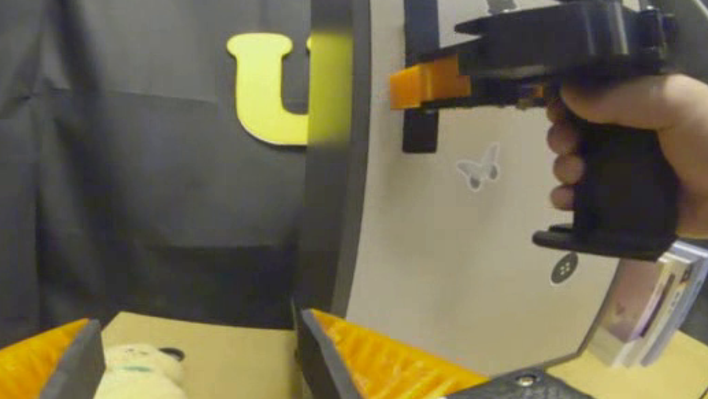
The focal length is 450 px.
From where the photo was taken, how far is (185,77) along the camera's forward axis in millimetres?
315

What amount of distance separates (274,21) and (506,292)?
1.033 ft

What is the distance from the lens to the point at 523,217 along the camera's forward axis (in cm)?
15.6

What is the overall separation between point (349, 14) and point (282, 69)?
9.23 inches

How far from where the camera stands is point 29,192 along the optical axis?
0.259 metres

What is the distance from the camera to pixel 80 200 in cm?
28.7

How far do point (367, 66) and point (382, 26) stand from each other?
0.015 metres

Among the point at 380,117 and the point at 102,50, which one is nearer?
the point at 380,117

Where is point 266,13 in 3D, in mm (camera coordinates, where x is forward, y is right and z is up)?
(348, -71, 185)

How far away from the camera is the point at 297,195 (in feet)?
1.172

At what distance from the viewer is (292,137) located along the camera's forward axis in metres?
0.353

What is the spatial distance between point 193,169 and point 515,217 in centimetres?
25.0

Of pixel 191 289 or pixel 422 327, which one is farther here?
pixel 191 289

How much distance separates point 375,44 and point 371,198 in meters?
0.054

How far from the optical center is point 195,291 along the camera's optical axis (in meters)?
0.343

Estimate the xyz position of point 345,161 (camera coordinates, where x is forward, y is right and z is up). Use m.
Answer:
(0.141, -0.003, 0.014)

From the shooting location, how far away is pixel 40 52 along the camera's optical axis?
25.4 centimetres

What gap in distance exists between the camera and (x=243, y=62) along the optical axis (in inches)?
13.22

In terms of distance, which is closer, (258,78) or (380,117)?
(380,117)

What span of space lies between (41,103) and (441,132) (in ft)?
0.955

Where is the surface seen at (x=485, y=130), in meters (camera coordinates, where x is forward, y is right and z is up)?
(0.143, 0.045, 0.023)
